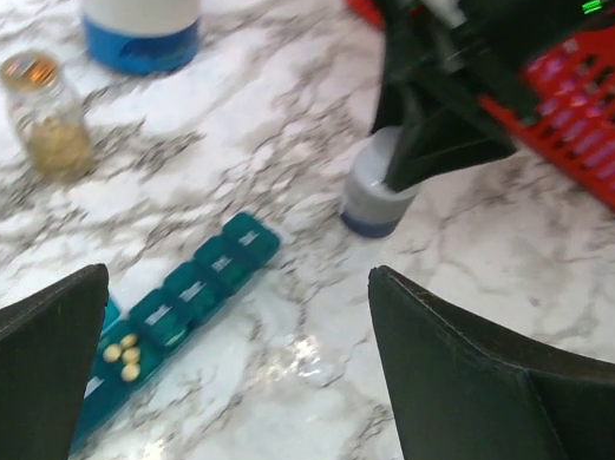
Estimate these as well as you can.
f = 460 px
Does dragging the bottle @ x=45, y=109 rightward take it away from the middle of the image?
no

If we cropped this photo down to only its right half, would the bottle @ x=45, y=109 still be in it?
no

